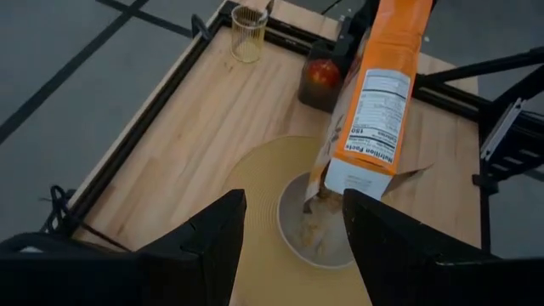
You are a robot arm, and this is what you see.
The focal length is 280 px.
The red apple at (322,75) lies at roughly 59.6 centimeters from the camera.
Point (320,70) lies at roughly 60.0 centimeters from the camera.
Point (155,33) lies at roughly 190.6 centimeters from the camera.
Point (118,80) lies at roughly 168.9 centimeters from the camera.
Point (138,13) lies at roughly 196.9 centimeters from the camera.
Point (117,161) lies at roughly 51.3 centimeters from the camera.
